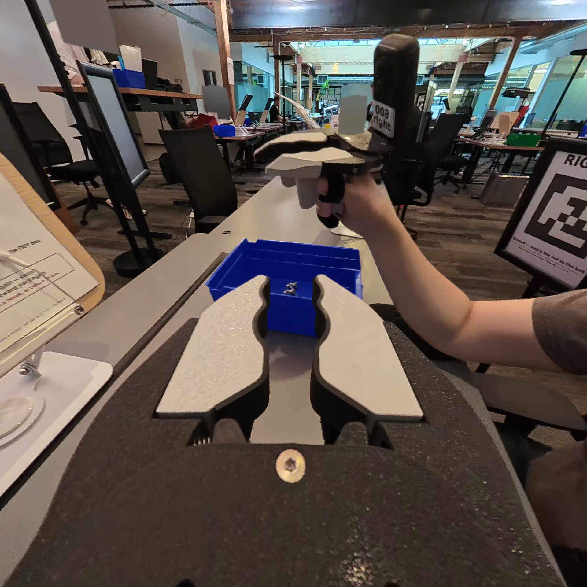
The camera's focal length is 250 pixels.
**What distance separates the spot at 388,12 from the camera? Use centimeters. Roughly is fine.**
427 cm.

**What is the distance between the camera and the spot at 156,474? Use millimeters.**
47 mm.

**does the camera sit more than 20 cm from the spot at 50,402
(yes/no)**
Yes.

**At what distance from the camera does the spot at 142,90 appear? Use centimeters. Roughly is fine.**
177 cm.

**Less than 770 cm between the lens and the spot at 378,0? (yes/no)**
Yes.

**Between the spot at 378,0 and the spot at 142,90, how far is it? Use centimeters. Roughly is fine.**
503 cm.

